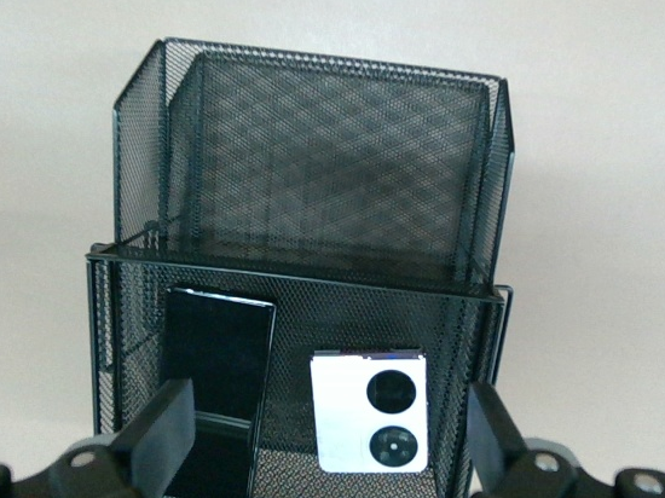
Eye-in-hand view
**For grasp planning: is the width of the lilac-white phone at (370, 411) less than 0.15 metres?**
Yes

**The long black phone at (217, 370) is the destination. Which way should the lilac-white phone at (370, 411) be pushed: left or right?**
Left

